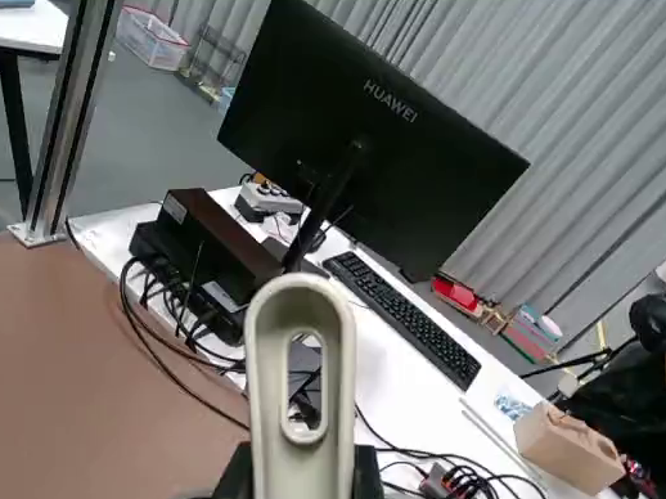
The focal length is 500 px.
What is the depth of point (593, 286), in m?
3.505
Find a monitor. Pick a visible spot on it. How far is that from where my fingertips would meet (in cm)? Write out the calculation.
Where the fingertips would meet: at (308, 471), depth ≈ 15.6 cm
Monitor: at (323, 112), depth ≈ 91.1 cm
Forward = object depth - fingertip depth = 91.1 - 15.6 = 75.5 cm
Right of the fingertips ≈ -1.3 cm
Down from the fingertips ≈ -41.1 cm
Total distance = √(forward² + right² + down²) = √(75.5² + (-1.3)² + (-41.1)²) = 86.0 cm
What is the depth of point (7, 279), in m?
0.687
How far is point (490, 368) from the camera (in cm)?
126.0
